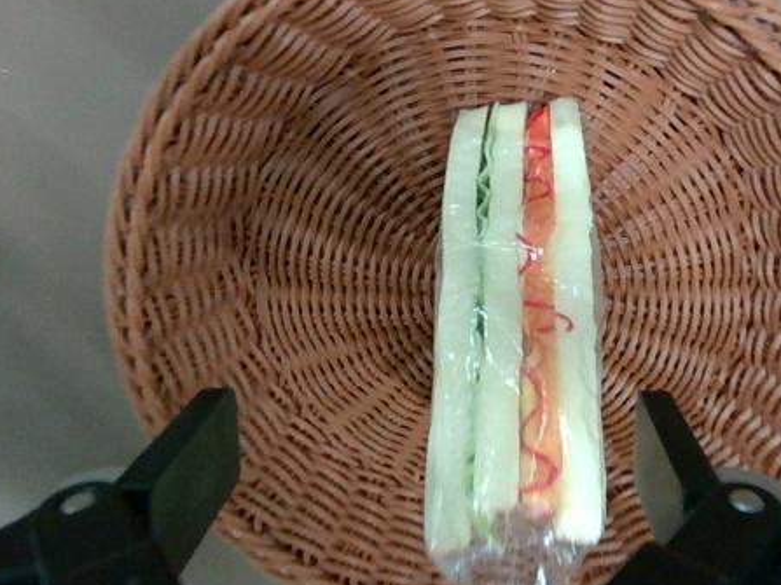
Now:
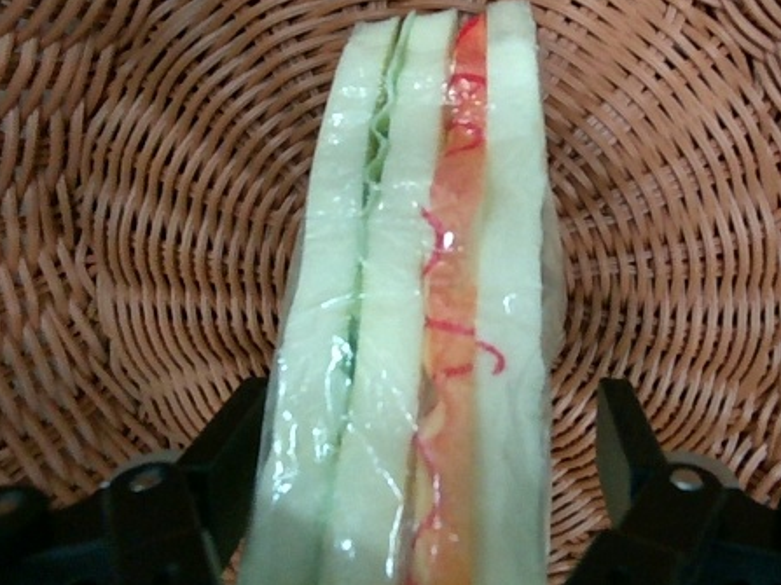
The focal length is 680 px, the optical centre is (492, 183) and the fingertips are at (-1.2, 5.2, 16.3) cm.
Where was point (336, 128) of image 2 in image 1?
[455, 182]
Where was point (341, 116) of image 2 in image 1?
[457, 174]
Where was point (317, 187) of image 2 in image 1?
[448, 221]
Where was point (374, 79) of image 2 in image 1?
[477, 149]
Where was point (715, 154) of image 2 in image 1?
[697, 195]
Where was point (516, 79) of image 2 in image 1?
[571, 152]
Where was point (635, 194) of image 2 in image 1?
[643, 223]
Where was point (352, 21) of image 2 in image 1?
[454, 107]
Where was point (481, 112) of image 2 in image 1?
[549, 173]
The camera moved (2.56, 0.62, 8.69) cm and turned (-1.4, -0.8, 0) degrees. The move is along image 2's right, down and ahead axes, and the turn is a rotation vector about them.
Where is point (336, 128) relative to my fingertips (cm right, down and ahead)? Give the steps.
Same point in image 1: (455, 182)
Lens distortion: small
With the camera's turn undone = (455, 182) rotated by (1.4, 0.8, 0) degrees = (465, 165)
Disparity in x = 465 - 336 = 129 px
Pixels from centre = 465 - 492 = -27 px
Depth = (focal length * move right - pixels from centre * move ahead) / disparity = (680 * 2.56 - (-27) * 8.69) / 129 = (1740.8 - (-234.63)) / 129 = 1975.43 / 129 = 15.3 cm
Right of the camera = (x - centre x) * depth / focal length = (336 - 492) * 15.3 / 680 = -3.5 cm
Down from the camera = (y - centre y) * depth / focal length = (128 - 183) * 15.3 / 680 = -1.2 cm
Offset = (right, down, depth) - fingertips = (-3.5, -1.2, 15.3) - (-1.2, 5.2, 16.3) = (-2.3, -6.4, -1.0) cm
Would the fingertips close on that exact spot? no
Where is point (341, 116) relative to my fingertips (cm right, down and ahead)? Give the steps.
Same point in image 1: (457, 174)
Lens distortion: small
With the camera's turn undone = (457, 174) rotated by (1.4, 0.8, 0) degrees = (466, 157)
Disparity in x = 466 - 341 = 125 px
Pixels from centre = 466 - 492 = -26 px
Depth = (focal length * move right - pixels from centre * move ahead) / disparity = (680 * 2.56 - (-26) * 8.69) / 125 = (1740.8 - (-225.94)) / 125 = 1966.74 / 125 = 15.7 cm
Right of the camera = (x - centre x) * depth / focal length = (341 - 492) * 15.7 / 680 = -3.5 cm
Down from the camera = (y - centre y) * depth / focal length = (116 - 183) * 15.7 / 680 = -1.5 cm
Offset = (right, down, depth) - fingertips = (-3.5, -1.5, 15.7) - (-1.2, 5.2, 16.3) = (-2.3, -6.7, -0.6) cm
Would the fingertips close on that exact spot? no
